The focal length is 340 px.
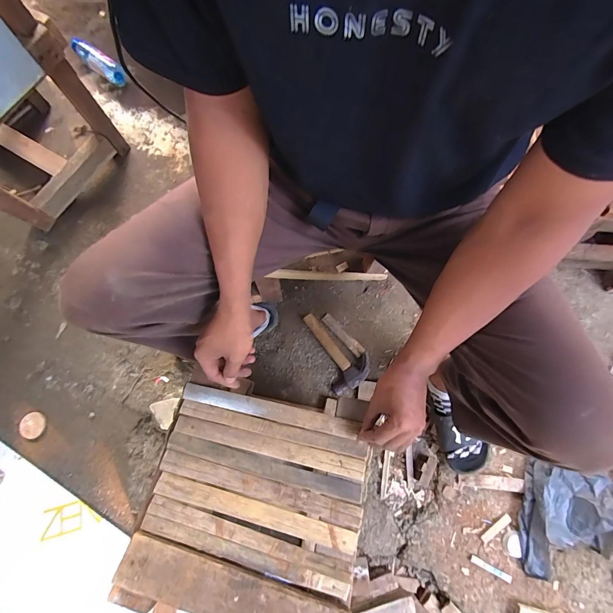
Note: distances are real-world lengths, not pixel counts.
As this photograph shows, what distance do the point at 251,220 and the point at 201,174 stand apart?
0.250 ft

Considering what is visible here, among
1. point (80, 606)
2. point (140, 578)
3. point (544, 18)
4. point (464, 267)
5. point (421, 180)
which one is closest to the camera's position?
point (544, 18)

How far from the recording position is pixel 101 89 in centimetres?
104.8

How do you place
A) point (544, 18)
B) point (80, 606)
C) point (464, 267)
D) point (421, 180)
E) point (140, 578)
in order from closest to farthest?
point (544, 18) → point (421, 180) → point (464, 267) → point (140, 578) → point (80, 606)

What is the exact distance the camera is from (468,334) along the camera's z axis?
0.414 meters

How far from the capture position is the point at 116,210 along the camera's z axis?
3.199 ft

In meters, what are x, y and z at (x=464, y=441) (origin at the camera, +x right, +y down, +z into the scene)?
(0.360, 0.307, 0.766)

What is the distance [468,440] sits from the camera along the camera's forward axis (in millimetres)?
764

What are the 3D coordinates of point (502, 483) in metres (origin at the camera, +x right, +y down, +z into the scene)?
(0.455, 0.410, 0.778)

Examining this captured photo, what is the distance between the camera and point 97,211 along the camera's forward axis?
0.960 metres

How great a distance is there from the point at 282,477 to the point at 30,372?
2.531ft

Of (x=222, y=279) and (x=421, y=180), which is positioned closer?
(x=421, y=180)

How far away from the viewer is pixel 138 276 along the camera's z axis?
401 mm

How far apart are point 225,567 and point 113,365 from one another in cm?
60.3

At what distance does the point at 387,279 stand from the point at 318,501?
60.3cm

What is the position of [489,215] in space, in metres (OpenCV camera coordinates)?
(0.189, -0.094, 0.348)

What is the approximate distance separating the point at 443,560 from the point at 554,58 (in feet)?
3.014

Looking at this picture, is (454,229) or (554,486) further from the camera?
(554,486)

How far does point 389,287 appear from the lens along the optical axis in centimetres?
92.0

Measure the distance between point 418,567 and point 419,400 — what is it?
1.857 ft

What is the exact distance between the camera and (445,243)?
47.9 centimetres

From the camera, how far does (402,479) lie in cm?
81.4

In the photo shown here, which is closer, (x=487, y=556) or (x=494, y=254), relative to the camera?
(x=494, y=254)
